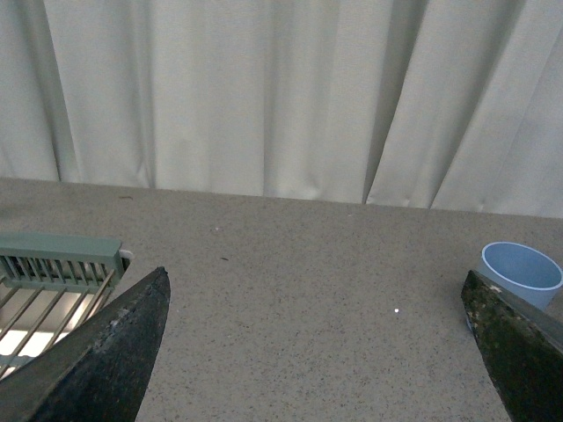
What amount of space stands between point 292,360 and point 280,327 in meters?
0.05

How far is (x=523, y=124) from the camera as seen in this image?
0.57 meters

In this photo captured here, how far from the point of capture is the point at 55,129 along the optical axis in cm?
64.3

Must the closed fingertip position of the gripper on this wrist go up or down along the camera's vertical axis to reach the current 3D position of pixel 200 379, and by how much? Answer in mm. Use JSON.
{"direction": "down", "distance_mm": 148}

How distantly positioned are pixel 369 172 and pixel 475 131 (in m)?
0.18

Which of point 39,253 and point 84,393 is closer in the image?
point 84,393

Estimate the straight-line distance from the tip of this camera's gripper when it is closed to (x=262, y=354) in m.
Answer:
0.32

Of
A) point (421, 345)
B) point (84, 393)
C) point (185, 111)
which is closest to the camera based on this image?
point (84, 393)

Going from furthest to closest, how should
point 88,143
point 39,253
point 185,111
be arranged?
point 88,143 → point 185,111 → point 39,253

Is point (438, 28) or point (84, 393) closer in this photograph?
point (84, 393)

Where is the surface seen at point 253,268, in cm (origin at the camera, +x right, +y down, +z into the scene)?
(-3.9, 7.4, 50.3)

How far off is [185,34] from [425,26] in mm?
350

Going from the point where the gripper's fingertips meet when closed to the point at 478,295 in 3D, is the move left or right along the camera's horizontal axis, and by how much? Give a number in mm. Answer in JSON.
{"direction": "right", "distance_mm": 42}

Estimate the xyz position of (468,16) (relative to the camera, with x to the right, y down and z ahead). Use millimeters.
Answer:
(268, -287, 498)

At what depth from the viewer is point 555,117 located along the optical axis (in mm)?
568

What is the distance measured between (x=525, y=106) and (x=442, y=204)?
0.20m

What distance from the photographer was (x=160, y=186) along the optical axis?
673mm

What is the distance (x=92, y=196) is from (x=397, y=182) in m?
0.56

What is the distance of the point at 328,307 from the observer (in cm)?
45.1

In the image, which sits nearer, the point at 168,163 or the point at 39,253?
the point at 39,253

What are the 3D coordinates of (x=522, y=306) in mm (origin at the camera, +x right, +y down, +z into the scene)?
(56, 21, 81)

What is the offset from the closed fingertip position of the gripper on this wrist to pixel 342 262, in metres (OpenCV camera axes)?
(0.082, 0.050, 0.424)

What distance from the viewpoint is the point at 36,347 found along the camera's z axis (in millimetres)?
421

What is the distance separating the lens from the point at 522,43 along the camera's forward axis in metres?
0.50

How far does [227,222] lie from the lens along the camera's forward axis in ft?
1.95

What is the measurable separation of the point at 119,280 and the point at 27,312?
121 mm

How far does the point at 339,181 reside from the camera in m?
0.65
